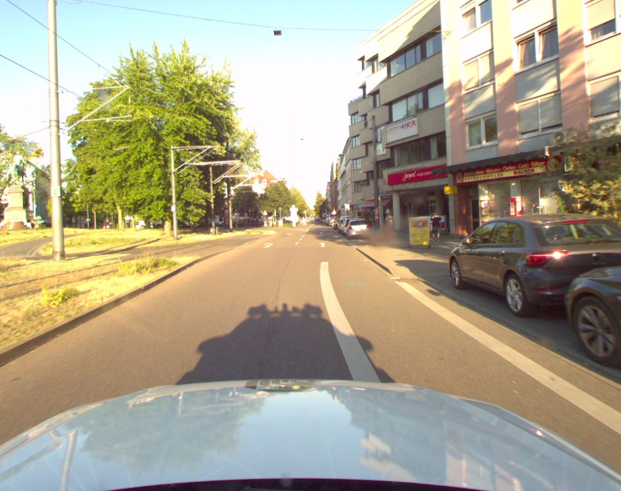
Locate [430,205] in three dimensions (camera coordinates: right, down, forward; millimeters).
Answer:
(11633, -3988, 43642)

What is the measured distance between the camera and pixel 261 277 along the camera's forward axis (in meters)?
11.6

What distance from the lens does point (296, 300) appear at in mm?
8306

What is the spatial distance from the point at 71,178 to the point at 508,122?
43117 mm

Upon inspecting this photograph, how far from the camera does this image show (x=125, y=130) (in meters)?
33.2

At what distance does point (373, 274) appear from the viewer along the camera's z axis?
11980 millimetres

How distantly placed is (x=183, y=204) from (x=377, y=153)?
915 inches

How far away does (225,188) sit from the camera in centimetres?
5356

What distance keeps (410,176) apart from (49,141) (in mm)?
27133

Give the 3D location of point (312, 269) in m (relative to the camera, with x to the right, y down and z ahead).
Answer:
(0.03, 0.70, 13.49)

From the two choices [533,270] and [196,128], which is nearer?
[533,270]

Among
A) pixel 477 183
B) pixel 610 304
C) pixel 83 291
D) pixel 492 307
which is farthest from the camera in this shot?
pixel 477 183

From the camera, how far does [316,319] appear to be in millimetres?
6754

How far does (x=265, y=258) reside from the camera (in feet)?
57.5

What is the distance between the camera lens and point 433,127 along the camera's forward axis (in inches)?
1324

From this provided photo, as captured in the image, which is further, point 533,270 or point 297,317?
point 297,317

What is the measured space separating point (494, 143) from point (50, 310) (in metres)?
20.7

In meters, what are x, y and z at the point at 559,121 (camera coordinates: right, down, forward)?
(10.19, -5.09, 18.52)

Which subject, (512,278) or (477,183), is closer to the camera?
(512,278)

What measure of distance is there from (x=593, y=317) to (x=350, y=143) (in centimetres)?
7420

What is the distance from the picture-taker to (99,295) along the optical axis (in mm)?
8383

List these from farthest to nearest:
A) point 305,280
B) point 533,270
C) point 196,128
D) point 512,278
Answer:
point 196,128, point 305,280, point 512,278, point 533,270

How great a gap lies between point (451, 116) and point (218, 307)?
66.9 feet
